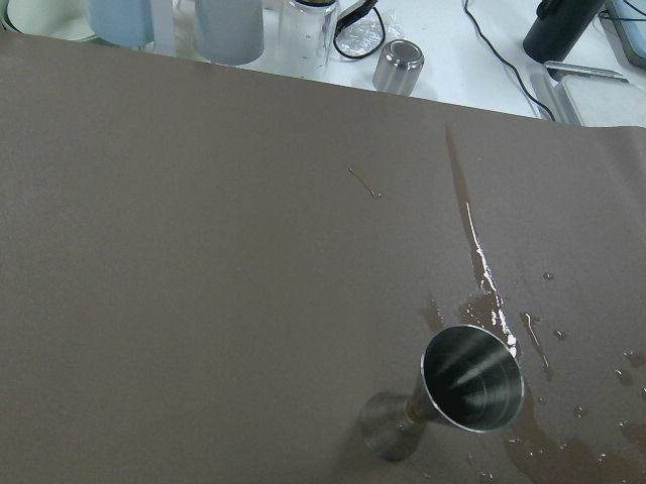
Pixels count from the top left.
pixel column 536, row 131 range from camera: 48.0 centimetres
more distant: pixel column 481, row 429 or pixel column 219, row 158: pixel column 219, row 158
pixel column 106, row 216 depth estimate: 34.3 centimetres
measured depth of pixel column 334, row 174: 40.3 centimetres
distance from pixel column 334, row 174 to pixel column 481, row 429: 25.0 centimetres
viewer distance to pixel column 404, row 222: 39.0 centimetres
